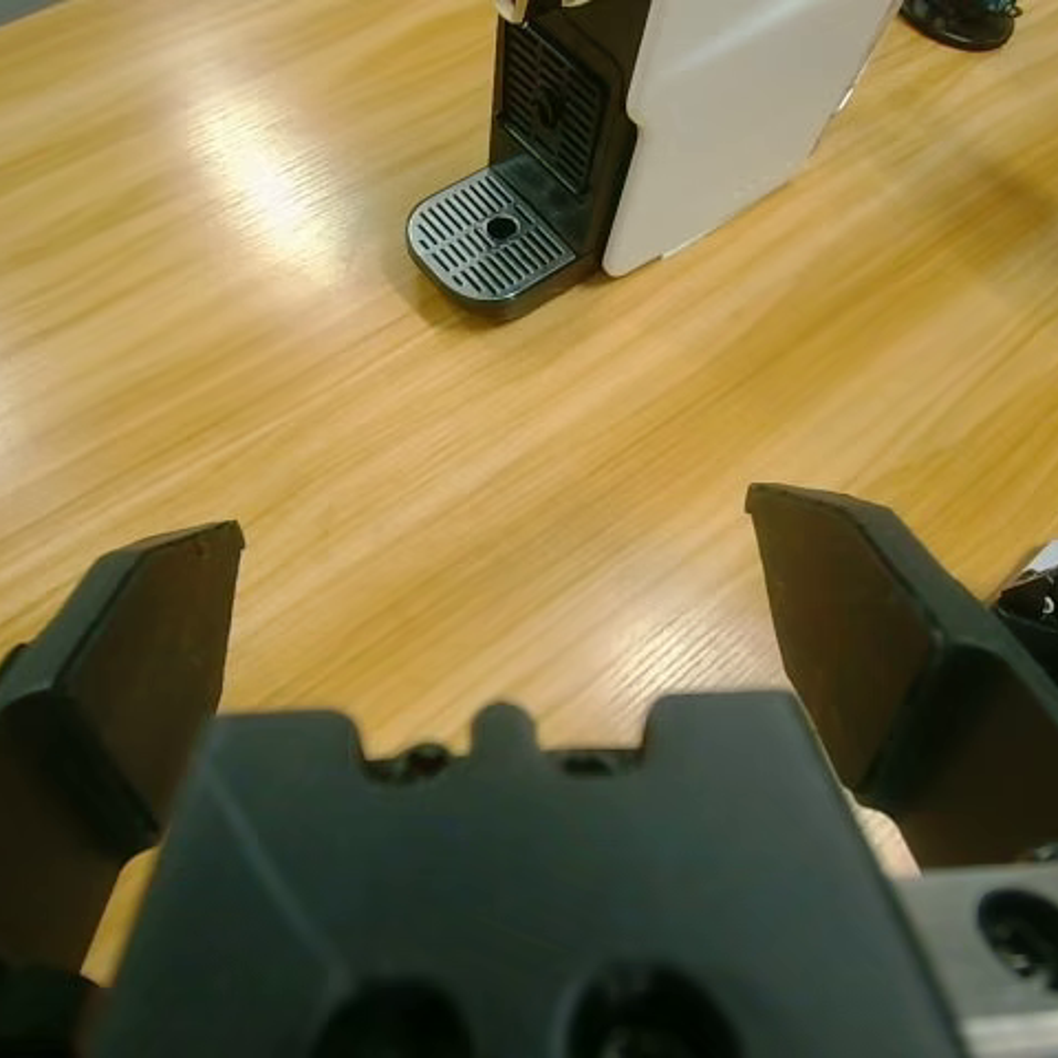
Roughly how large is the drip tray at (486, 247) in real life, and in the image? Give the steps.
Actual size ≈ 8.9 cm
Opposite edges: (434, 194), (542, 301)
Size in pixels = √((542 - 434)² + (301 - 194)²) = 152 px
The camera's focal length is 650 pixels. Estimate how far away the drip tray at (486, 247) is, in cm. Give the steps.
Depth = focal length · actual size / size in pixels = 650 · 8.9 / 152 = 38.1 cm
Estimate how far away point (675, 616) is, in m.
0.330
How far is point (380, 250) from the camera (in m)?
0.394
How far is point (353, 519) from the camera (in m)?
0.334
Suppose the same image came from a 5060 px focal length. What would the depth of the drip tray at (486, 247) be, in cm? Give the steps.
Depth = focal length · actual size / size in pixels = 5060 · 8.9 / 152 = 296.3 cm
